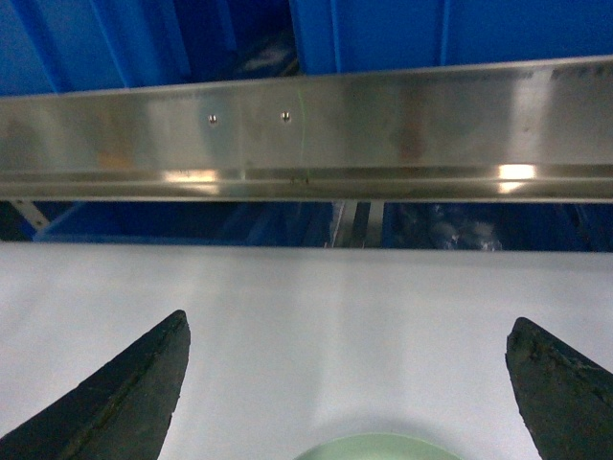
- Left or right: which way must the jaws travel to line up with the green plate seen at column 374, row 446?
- Hmm, right.
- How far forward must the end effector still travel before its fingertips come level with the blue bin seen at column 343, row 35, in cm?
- Approximately 19.5 centimetres.
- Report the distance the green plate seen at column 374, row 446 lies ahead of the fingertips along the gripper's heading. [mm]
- 65 millimetres ahead.
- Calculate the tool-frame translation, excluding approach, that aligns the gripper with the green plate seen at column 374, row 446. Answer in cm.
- Go 3.0 centimetres to the right and 16.1 centimetres down.
